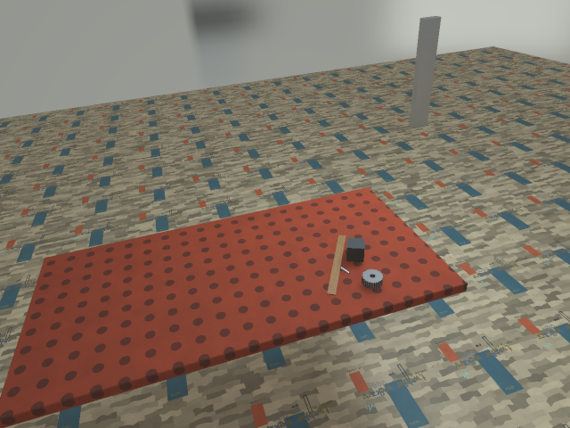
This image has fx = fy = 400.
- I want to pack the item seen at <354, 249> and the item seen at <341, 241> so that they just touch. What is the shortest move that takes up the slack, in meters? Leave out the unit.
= 0.010
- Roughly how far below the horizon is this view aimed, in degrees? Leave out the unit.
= 33
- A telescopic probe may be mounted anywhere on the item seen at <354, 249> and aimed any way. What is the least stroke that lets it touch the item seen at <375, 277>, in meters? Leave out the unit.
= 0.056
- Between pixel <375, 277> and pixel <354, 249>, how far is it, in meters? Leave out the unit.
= 0.106
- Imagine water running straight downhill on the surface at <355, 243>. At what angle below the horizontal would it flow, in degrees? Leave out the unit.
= 1
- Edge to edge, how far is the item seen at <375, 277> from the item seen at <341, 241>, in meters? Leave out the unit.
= 0.061
